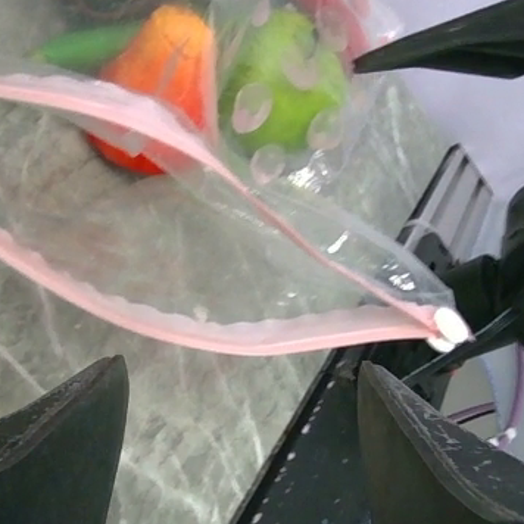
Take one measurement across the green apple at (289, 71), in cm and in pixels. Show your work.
Physical size: about 7.3 cm
Edges: (269, 145), (305, 16)
Size in the image = sqrt((305 - 269)^2 + (145 - 16)^2) = 134 px
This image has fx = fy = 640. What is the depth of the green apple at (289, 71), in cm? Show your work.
Depth = focal length * physical size / size in the image = 640 * 7.3 / 134 = 34.9 cm
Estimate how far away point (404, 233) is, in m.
0.511
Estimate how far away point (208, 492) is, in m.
0.277
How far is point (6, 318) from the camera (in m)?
0.242
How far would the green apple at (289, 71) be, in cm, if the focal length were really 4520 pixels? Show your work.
Depth = focal length * physical size / size in the image = 4520 * 7.3 / 134 = 246.2 cm
